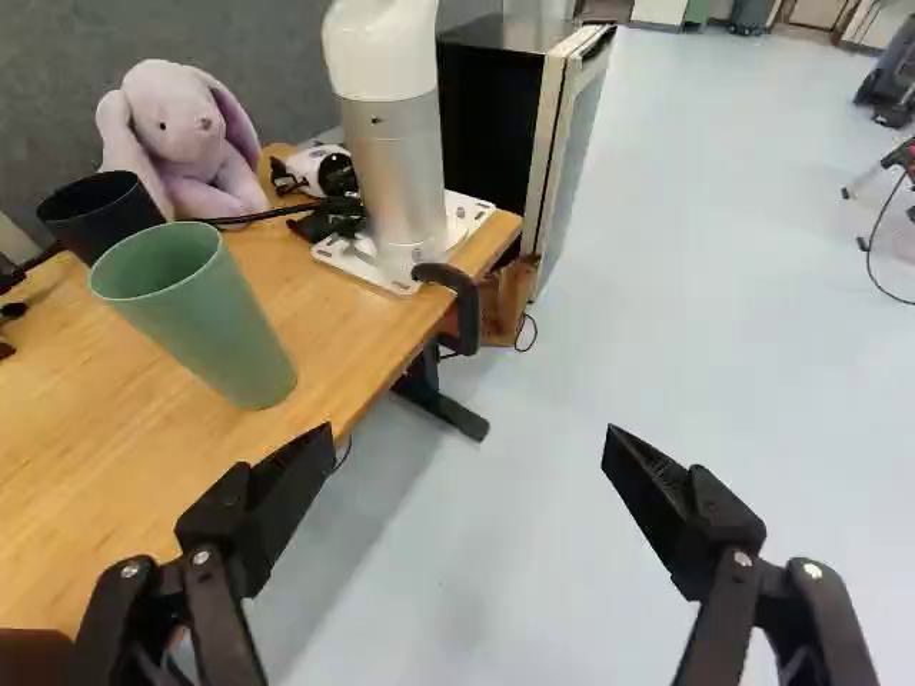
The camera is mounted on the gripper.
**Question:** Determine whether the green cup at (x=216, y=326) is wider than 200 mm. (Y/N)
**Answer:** N

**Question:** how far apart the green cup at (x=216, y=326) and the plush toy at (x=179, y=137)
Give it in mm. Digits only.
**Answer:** 375

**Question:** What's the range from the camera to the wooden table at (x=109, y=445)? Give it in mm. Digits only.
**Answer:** 333

